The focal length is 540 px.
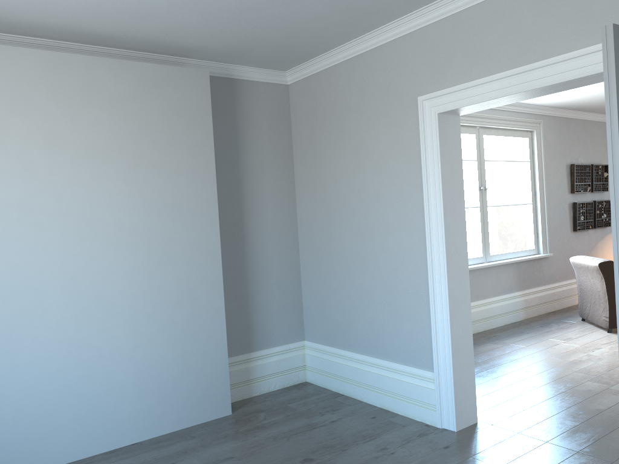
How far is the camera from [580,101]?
6.95 metres

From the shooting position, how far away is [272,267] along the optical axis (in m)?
4.64

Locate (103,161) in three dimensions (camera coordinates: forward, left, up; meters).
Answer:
(3.55, 1.36, 0.45)

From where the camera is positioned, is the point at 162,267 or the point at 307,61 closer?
the point at 162,267

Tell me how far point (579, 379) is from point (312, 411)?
2211 millimetres

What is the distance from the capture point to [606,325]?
5.82 meters

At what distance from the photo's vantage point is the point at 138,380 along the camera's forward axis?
3.65 meters

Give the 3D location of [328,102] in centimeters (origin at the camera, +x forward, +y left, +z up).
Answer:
(435, -15, 102)

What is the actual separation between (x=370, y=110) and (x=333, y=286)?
1455 millimetres

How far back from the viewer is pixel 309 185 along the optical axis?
4.63m

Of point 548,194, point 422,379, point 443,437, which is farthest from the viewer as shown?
point 548,194

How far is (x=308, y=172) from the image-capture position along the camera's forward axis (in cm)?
463

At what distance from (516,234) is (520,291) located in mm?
21005

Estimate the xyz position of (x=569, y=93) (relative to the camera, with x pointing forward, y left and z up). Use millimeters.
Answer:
(6371, -3093, 1607)

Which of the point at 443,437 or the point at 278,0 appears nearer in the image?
the point at 278,0

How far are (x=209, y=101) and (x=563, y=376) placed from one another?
3.63 m

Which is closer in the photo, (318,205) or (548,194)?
(318,205)

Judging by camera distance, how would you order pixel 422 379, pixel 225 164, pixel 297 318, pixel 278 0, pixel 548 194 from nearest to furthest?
pixel 278 0, pixel 422 379, pixel 225 164, pixel 297 318, pixel 548 194

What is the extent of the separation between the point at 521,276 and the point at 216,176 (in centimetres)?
440

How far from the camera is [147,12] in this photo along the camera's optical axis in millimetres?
3219

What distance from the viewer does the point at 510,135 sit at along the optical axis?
22.5 ft

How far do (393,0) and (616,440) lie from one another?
298cm

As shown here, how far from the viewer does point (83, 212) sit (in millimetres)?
3470
